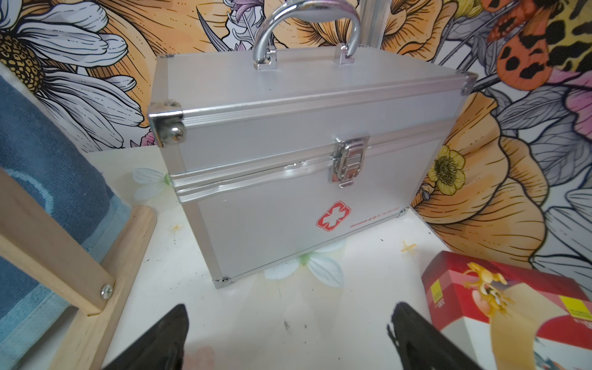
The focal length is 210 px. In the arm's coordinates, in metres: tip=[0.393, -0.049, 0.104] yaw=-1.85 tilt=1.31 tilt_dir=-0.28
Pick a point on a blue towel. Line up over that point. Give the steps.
Blue towel: pixel (71, 189)
Spot straight below the gripper: (290, 366)
Offset right in the picture ≈ -0.186 m
Offset up in the picture ≈ 0.094 m
Picture right, in the arm's axes = (cos(yaw), sin(yaw)) = (cos(-1.85), sin(-1.85)) = (-0.276, -0.961)
Picture up, in the arm's axes = (-sin(yaw), cos(yaw)) = (0.961, -0.276)
Move = offset right × picture right + offset up × picture up = -0.186 × (-0.276, -0.961) + 0.094 × (0.961, -0.276) = (0.142, 0.153) m
Goal = tip + move = (0.393, -0.049) + (0.142, 0.153) = (0.535, 0.104) m
Length of the move = √(0.142² + 0.153²) = 0.209 m
Lined up already (within 0.02 m)? 0.209 ≥ 0.02, so no
